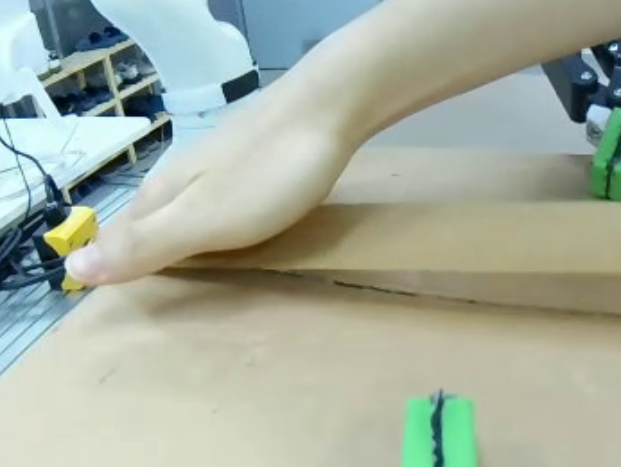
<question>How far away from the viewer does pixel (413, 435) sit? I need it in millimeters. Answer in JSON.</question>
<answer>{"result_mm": 128}</answer>
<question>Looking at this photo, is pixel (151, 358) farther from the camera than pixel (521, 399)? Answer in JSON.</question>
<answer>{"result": true}</answer>
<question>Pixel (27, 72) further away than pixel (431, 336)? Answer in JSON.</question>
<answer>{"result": true}</answer>
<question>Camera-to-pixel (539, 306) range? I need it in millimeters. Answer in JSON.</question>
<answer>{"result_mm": 201}</answer>
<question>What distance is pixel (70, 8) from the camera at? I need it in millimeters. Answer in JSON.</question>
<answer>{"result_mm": 3093}</answer>
